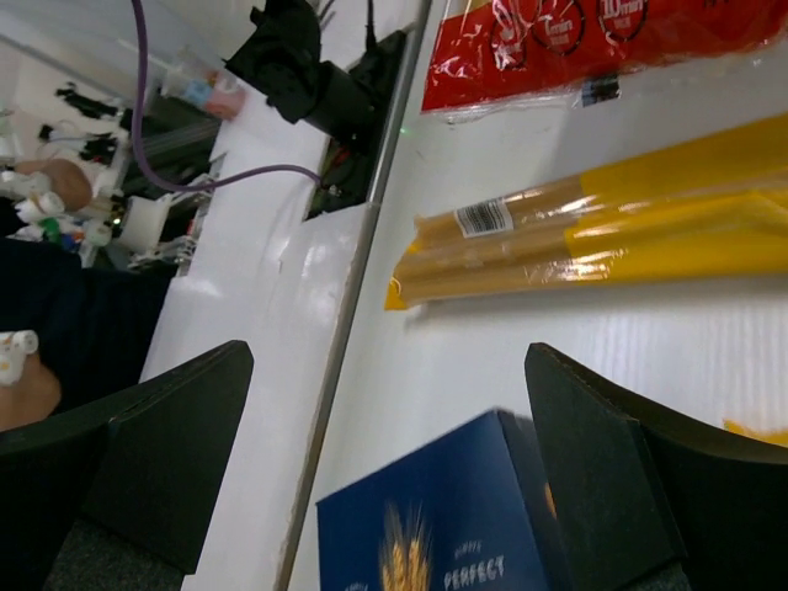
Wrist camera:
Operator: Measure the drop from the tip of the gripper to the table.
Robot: 142 mm.
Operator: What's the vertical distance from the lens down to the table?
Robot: 237 mm.
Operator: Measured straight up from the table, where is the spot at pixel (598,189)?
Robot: 27 mm.
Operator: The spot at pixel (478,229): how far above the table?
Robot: 27 mm.
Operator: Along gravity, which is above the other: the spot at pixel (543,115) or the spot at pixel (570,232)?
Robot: The spot at pixel (570,232).
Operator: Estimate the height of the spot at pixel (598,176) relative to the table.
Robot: 27 mm.
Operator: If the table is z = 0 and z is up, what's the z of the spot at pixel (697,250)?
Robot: 27 mm.
